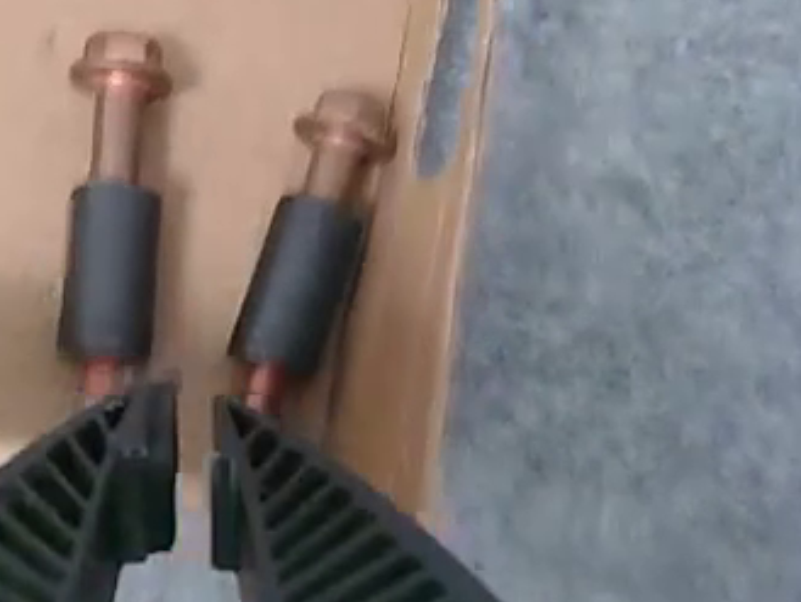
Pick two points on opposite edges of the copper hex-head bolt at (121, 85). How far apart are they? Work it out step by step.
Real span ≈ 3.0 cm
Endpoints: (121, 32), (121, 179)
Apparent span = 179 − 32 = 147 px
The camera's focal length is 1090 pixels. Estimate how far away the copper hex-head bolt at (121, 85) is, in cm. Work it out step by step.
Depth = focal length × real span / apparent span = 1090 × 3.0 / 147 = 22.2 cm
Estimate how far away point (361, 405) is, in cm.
19.5
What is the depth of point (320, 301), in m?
0.208
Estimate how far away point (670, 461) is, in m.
0.225
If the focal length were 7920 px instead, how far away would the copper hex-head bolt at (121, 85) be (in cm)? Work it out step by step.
Depth = focal length × real span / apparent span = 7920 × 3.0 / 147 = 161.6 cm
